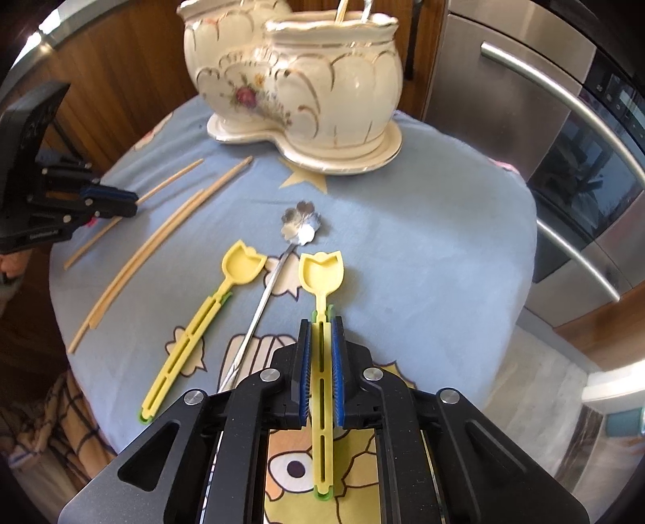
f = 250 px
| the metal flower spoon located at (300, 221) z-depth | 158 mm |
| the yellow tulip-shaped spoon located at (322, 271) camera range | 143 mm |
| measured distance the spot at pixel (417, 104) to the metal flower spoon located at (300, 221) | 318 mm |
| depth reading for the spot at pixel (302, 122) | 132 mm |
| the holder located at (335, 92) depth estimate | 109 mm |
